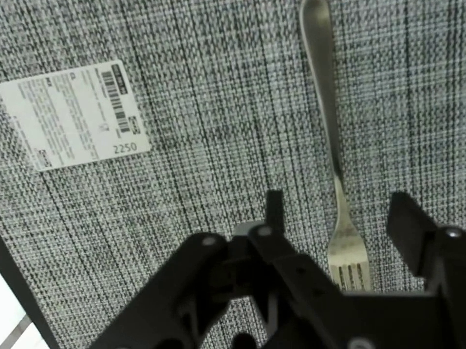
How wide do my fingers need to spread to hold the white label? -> 6.0 cm
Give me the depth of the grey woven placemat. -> 17.5 cm
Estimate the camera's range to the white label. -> 16.8 cm
